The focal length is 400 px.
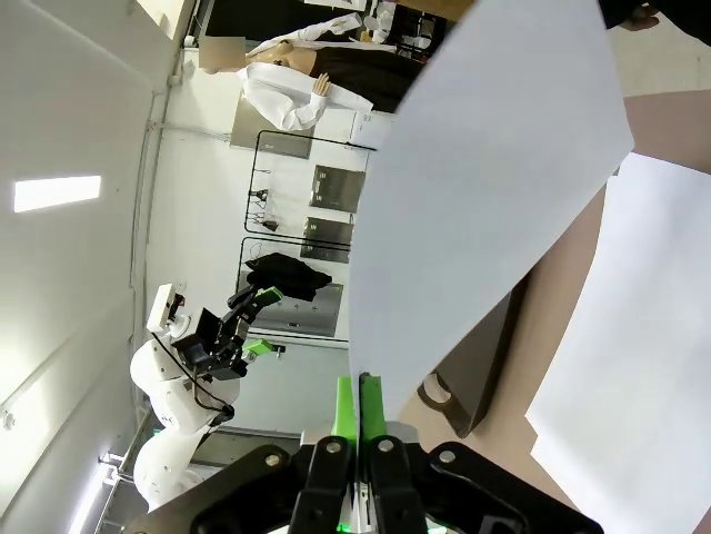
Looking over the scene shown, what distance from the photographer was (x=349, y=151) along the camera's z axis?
4045 millimetres

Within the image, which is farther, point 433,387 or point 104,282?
point 104,282

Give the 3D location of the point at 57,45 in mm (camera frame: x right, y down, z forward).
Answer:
(-1922, -1489, 1713)

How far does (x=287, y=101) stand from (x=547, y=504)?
2.000 m

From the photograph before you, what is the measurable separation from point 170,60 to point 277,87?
2787mm

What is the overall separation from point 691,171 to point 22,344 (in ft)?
9.960

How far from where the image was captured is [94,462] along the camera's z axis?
303.4cm

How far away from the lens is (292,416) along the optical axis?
4.812 metres

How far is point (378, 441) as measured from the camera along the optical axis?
0.101 meters

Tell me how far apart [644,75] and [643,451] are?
1.468m

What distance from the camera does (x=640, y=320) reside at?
0.270 m

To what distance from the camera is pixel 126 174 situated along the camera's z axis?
10.832ft

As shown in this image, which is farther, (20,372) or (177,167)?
(177,167)

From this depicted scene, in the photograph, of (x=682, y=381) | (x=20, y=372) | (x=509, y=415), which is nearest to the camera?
(x=682, y=381)

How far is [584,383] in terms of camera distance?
0.324 meters

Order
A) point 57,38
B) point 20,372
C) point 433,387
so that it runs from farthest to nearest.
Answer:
1. point 20,372
2. point 57,38
3. point 433,387

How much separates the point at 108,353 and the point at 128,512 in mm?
1576

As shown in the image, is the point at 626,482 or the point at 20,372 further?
the point at 20,372

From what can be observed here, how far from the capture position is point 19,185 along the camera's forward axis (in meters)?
1.730

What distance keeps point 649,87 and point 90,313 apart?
4.030m

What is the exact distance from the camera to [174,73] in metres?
3.616

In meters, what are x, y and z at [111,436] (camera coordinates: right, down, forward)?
(-2.635, 1.688, 3.499)

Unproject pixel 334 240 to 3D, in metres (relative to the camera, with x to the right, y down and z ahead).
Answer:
(-0.249, -0.404, 4.316)
